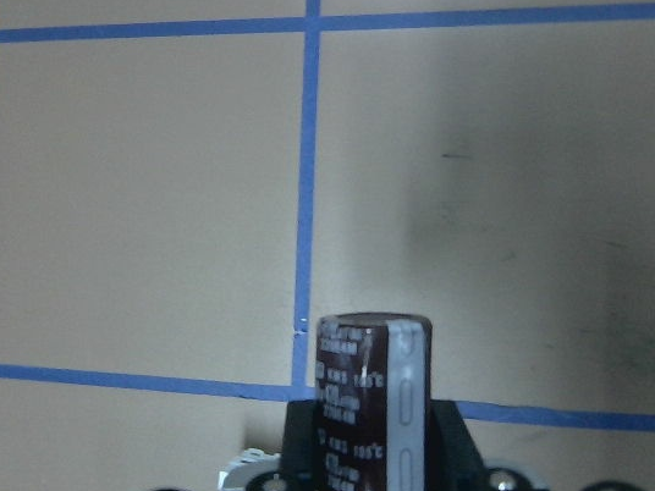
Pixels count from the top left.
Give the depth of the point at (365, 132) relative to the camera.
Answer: 14.1 inches
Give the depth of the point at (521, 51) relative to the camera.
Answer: 13.5 inches
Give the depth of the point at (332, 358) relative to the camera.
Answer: 5.6 inches
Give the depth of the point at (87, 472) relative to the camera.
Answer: 15.3 inches
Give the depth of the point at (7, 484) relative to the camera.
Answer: 15.6 inches
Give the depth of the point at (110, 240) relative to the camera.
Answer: 15.2 inches
